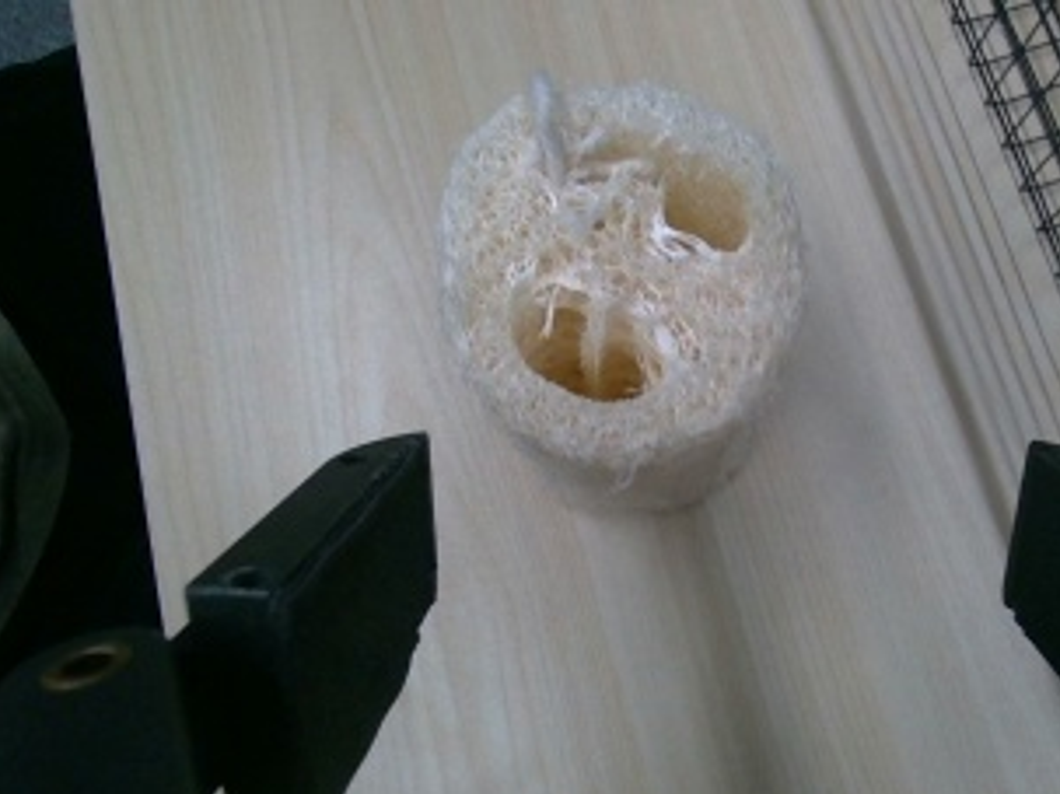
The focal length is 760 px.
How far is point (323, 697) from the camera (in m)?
0.07
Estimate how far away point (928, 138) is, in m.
0.21
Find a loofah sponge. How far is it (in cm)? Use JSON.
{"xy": [624, 236], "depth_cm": 12.1}
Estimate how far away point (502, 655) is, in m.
0.18
